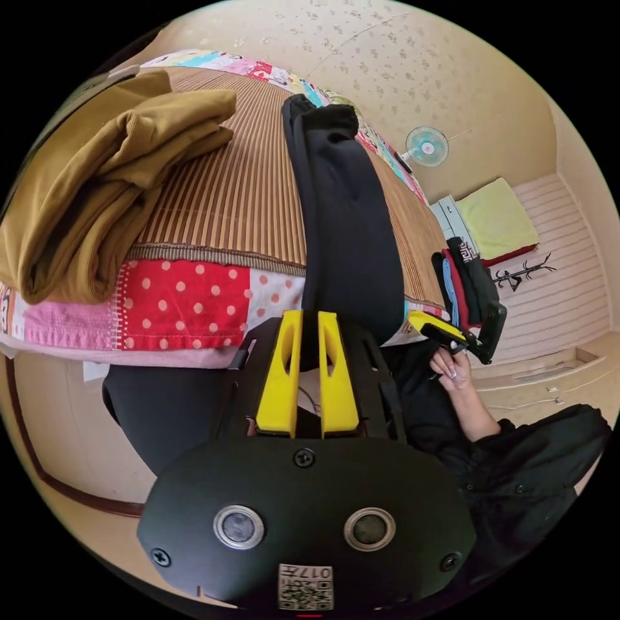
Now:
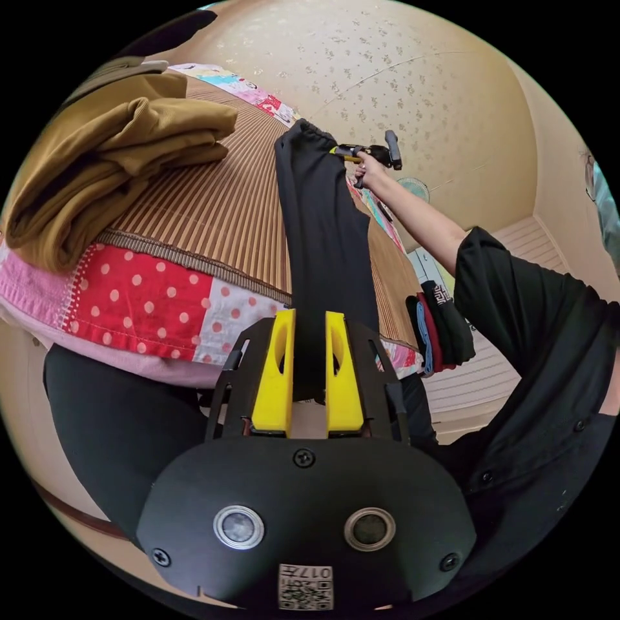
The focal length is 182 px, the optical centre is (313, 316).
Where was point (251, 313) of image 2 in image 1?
[289, 295]
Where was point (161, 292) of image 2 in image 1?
[206, 292]
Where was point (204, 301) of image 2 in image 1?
[246, 292]
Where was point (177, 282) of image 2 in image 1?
[219, 280]
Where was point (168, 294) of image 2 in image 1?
[213, 292]
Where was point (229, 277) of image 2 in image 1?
[264, 265]
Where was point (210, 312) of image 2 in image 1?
[253, 300]
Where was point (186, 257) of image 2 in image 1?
[222, 254]
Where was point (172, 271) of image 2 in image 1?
[212, 271]
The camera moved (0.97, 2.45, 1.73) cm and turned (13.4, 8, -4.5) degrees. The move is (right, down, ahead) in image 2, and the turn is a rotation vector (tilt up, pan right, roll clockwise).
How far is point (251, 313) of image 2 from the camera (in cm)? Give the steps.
Same point in image 1: (289, 295)
Lens distortion: small
Corrected for the turn = (289, 295) rotated by (-13.4, -8, 4.5) degrees = (263, 335)
Shift in y = 335 − 313 = 22 px
Pixels from centre = 335 − 316 = 19 px
Depth = (focal length × move down − pixels from centre × move ahead) / shift = (182 × 2.45 − 19 × 1.73) / 22 = (445.9 − 32.87) / 22 = 413.03 / 22 = 18.8 cm
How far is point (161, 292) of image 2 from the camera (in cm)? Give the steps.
Same point in image 1: (206, 292)
Lens distortion: too large to triangulate
Estimated depth ≈ 12.5 cm
